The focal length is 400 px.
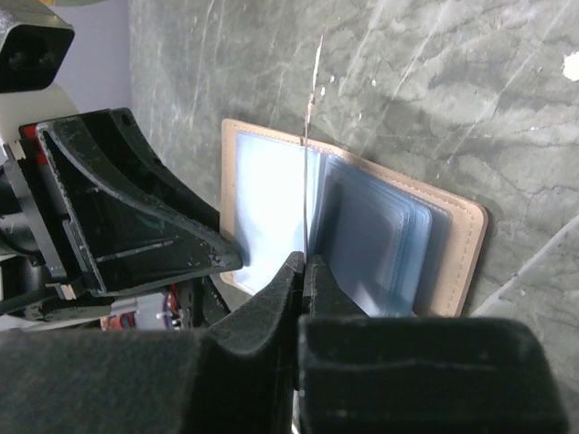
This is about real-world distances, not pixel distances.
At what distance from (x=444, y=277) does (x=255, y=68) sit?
6.97 inches

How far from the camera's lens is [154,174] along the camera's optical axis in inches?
9.91

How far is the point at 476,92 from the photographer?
0.382 ft

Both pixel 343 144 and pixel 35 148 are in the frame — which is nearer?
pixel 343 144

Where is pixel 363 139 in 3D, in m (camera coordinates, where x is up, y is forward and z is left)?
(0.033, 0.164, -0.031)

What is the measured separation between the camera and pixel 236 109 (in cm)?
27.9

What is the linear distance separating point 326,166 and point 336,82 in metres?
0.038

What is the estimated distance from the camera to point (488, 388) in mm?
29

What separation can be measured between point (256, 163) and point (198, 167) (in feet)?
0.562

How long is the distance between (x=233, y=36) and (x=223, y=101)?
48mm

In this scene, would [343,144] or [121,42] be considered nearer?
[343,144]

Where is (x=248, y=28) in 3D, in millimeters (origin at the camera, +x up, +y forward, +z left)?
(117, 248, 25)

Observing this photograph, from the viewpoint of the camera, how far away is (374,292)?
15.3 centimetres

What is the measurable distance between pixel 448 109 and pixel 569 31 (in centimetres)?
4.0

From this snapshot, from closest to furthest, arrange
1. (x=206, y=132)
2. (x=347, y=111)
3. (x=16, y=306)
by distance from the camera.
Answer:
(x=347, y=111), (x=206, y=132), (x=16, y=306)

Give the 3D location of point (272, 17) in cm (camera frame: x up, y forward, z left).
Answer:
(11.1, 22.2, 0.9)

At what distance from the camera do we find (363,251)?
15.8 cm

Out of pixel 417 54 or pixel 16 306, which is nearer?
pixel 417 54

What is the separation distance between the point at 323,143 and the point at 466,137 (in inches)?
3.11

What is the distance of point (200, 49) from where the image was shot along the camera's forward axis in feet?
1.080

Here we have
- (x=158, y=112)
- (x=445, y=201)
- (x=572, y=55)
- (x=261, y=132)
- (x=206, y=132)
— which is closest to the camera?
(x=572, y=55)

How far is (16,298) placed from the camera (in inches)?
14.70

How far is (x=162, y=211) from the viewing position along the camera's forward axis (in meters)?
0.226
